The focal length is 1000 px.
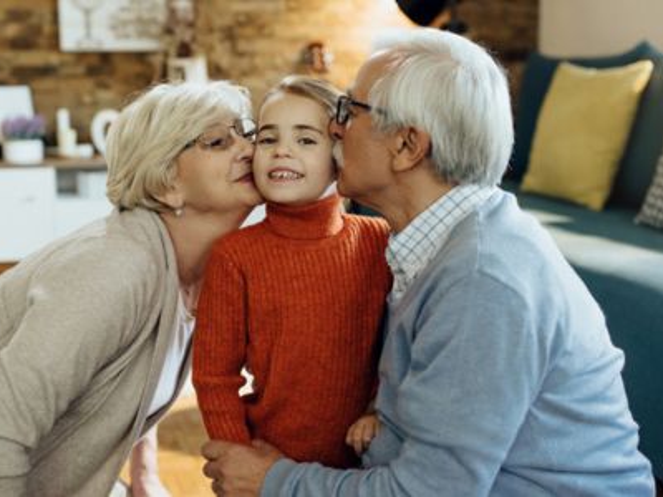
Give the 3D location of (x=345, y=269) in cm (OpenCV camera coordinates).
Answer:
(2, 3, 158)

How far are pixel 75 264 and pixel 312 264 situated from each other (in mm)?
362

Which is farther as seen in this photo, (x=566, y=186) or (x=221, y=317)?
(x=566, y=186)

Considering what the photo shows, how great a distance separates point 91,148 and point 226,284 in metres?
2.95

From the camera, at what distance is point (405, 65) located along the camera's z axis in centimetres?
139

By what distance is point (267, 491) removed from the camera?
4.67 feet

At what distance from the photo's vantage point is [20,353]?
140cm

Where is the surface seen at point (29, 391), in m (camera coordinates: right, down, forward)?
(-0.43, 0.20, 1.39)

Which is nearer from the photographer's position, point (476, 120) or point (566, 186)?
point (476, 120)

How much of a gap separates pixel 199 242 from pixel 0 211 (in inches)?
98.5

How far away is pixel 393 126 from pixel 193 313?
602 mm

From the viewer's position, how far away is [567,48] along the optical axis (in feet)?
14.8

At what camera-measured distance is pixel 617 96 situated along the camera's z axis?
128 inches

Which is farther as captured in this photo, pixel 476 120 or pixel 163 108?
pixel 163 108

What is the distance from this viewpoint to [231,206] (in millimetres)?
1684

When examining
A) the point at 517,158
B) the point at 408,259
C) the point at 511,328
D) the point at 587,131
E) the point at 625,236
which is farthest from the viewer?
the point at 517,158

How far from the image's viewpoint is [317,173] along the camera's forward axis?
158 centimetres

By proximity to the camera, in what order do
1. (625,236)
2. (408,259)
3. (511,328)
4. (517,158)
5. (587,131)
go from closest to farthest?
(511,328)
(408,259)
(625,236)
(587,131)
(517,158)

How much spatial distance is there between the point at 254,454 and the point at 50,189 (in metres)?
2.75

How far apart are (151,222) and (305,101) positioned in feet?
1.04

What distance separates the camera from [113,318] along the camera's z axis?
1469 mm

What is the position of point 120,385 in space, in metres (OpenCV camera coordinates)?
(-0.33, 0.22, 1.57)

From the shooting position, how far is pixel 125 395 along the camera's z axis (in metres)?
1.57
